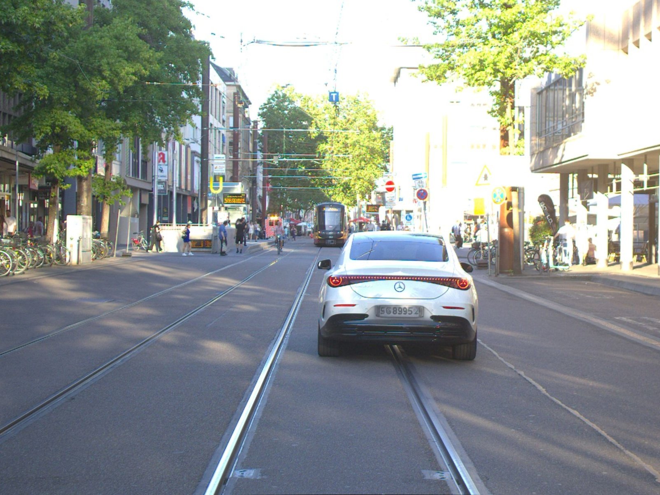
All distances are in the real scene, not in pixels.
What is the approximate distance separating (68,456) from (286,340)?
32.1 ft

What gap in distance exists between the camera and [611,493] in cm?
831

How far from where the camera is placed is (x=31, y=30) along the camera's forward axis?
30.8 meters

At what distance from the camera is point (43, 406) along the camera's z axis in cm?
1194

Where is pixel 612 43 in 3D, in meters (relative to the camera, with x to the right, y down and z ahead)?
(9.56, -6.85, 47.62)

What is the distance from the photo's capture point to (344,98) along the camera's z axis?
45.8 metres

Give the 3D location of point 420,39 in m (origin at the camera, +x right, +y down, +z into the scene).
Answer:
(2.89, -6.57, 44.95)

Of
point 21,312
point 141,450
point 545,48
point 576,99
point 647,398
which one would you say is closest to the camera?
point 141,450

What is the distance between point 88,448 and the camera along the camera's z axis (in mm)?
9576

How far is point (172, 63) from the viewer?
180 feet

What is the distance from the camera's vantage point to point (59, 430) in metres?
10.4

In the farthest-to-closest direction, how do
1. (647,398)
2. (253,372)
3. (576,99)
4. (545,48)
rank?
(576,99) > (545,48) > (253,372) > (647,398)

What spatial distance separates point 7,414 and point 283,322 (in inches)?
432

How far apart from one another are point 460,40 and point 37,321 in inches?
1107

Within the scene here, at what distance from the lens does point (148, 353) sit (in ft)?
54.3

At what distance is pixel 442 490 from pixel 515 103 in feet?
125

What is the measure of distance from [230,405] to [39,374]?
302cm

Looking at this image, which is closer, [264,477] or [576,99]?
[264,477]

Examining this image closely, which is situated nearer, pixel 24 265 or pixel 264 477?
pixel 264 477

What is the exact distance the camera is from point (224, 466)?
29.0ft

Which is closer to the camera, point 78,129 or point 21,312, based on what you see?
point 21,312

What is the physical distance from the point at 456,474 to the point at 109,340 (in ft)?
33.5

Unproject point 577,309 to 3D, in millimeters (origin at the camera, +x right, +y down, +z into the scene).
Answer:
(4958, 1226, 28215)
